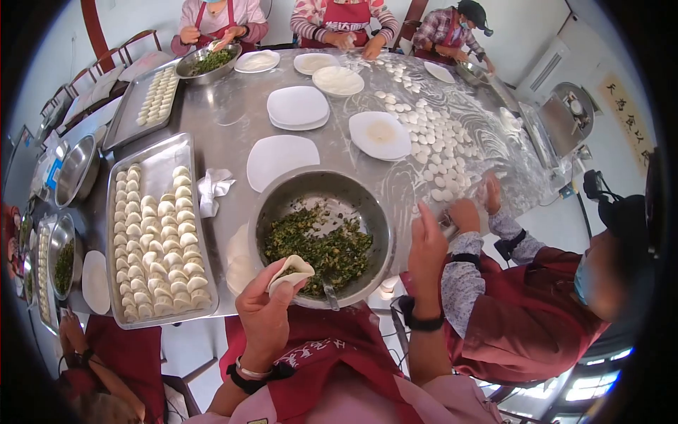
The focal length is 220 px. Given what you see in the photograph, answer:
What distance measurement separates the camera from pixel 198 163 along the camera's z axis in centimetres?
54.7

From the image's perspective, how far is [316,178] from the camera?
0.484 m

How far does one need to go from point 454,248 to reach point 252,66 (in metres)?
0.947

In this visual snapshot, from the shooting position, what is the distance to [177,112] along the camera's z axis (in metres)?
0.625

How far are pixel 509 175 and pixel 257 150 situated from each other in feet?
3.415

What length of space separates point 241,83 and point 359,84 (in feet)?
1.457

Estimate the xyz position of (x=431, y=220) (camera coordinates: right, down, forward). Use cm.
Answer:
(16.0, 2.8, 32.7)

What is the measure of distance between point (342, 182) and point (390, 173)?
0.175 metres

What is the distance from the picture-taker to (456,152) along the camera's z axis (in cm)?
69.9

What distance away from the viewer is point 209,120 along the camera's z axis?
0.585 m

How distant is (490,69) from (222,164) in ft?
7.411

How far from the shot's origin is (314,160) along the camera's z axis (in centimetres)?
54.2

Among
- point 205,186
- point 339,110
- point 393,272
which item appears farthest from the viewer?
point 339,110

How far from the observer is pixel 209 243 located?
470mm

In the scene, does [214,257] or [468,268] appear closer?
[468,268]

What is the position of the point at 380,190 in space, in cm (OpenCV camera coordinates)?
(12.5, -3.3, 56.7)

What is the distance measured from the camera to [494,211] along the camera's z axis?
50.8 centimetres

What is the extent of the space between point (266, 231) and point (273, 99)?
420 millimetres

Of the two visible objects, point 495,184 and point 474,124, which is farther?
point 474,124

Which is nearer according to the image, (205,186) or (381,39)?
(205,186)

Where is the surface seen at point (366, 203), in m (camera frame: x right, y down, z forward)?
(0.075, 0.001, 0.488)

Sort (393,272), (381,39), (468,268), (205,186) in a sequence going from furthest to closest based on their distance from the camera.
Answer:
(381,39), (393,272), (205,186), (468,268)

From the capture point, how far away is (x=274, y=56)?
74.8 cm
